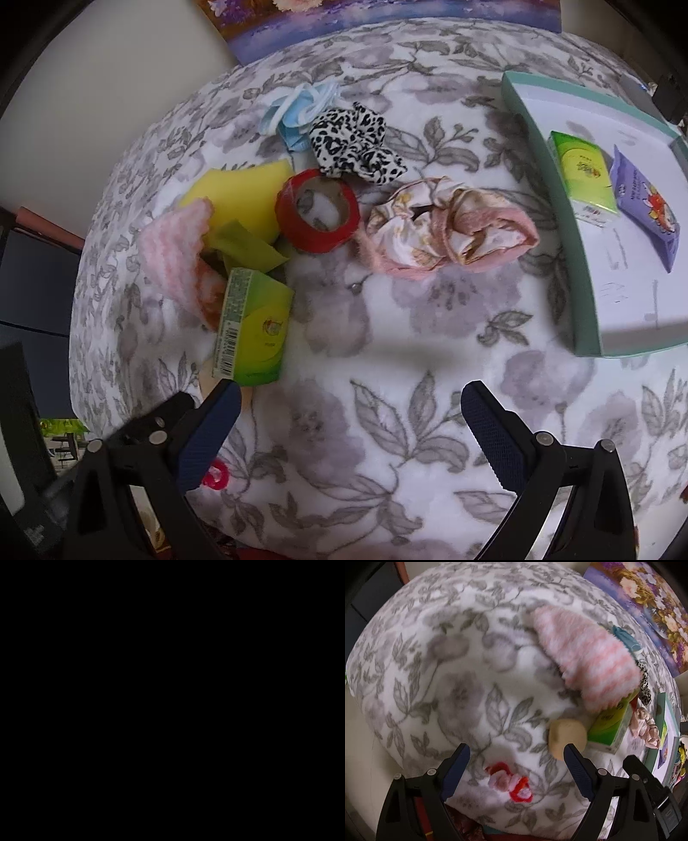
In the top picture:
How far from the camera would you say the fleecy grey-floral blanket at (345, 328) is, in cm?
Looks like 16.3 cm.

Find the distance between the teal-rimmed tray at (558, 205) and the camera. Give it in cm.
I'd estimate 12.0 cm.

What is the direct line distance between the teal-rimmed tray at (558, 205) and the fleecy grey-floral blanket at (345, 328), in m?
Estimated: 0.163 m.

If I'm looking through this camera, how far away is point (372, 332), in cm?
Looks like 15.7 cm.

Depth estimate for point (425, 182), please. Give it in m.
That's 0.138 m.

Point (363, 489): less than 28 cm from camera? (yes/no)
yes

